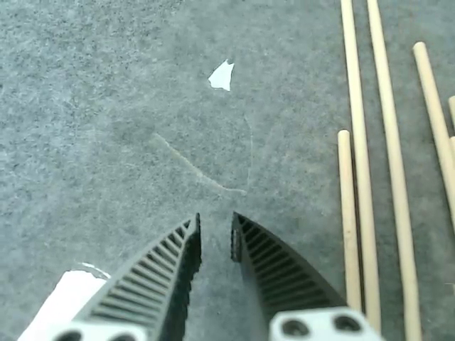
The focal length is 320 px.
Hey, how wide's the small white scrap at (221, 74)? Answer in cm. The small white scrap at (221, 74): about 1.1 cm.
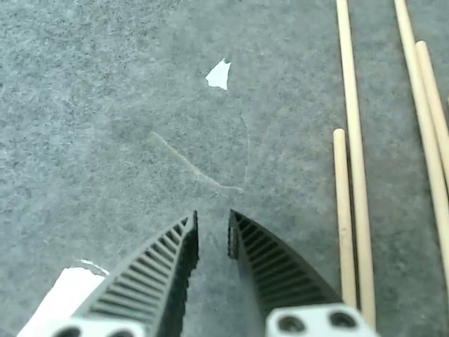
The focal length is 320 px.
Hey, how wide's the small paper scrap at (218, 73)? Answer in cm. The small paper scrap at (218, 73): about 1.1 cm.
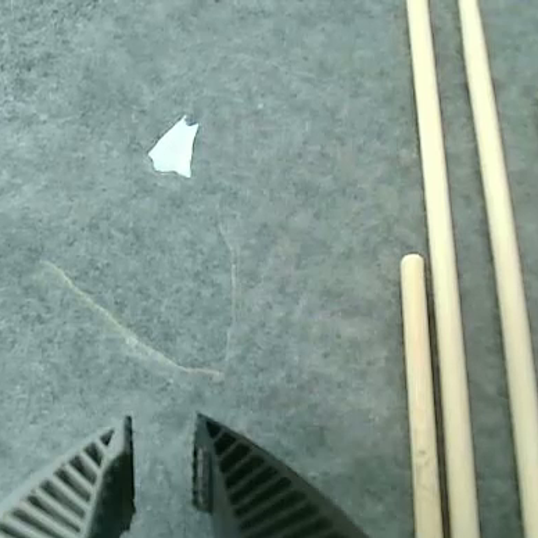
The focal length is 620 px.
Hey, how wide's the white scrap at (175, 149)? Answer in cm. The white scrap at (175, 149): about 1.1 cm.
